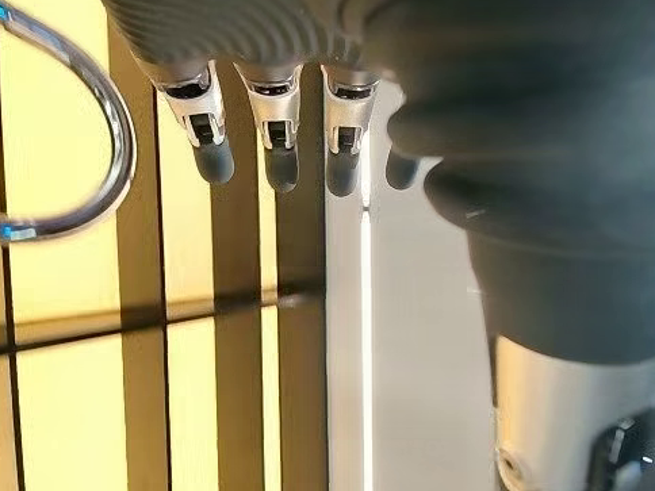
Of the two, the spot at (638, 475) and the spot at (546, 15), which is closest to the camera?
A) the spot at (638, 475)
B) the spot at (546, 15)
B
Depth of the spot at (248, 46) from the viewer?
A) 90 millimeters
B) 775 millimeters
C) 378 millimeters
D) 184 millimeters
A
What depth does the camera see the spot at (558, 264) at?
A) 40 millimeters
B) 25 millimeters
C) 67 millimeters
C
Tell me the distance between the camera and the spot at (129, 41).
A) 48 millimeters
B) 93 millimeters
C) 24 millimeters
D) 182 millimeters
B
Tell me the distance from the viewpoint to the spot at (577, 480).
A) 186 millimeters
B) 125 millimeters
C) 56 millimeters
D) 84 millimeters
D
